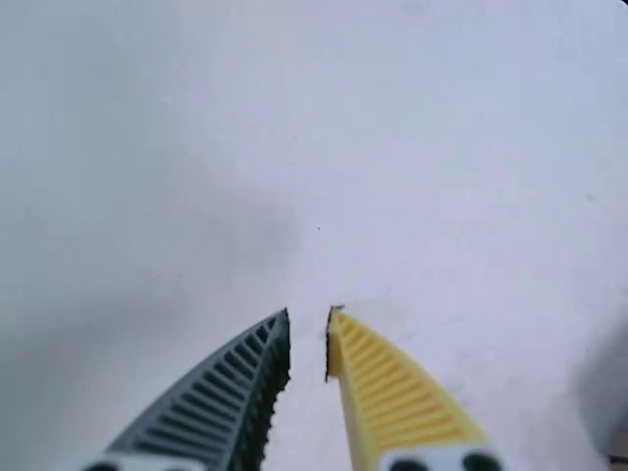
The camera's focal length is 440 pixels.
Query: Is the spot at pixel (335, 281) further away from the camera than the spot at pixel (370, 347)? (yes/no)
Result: yes
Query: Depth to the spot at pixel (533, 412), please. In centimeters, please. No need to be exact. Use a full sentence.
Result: From the lens, the spot at pixel (533, 412) is about 19 centimetres away.
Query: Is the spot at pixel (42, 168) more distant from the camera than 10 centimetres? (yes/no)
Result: yes
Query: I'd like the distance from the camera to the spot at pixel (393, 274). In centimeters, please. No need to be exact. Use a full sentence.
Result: The z-distance from the camera to the spot at pixel (393, 274) is 20 centimetres.
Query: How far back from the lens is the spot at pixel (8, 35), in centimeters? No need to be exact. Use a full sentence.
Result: The camera sees the spot at pixel (8, 35) at a depth of 21 centimetres.
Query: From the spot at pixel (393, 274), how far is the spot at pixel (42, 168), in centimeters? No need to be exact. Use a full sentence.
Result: The estimated distance from the spot at pixel (42, 168) to the spot at pixel (393, 274) is 16 centimetres.
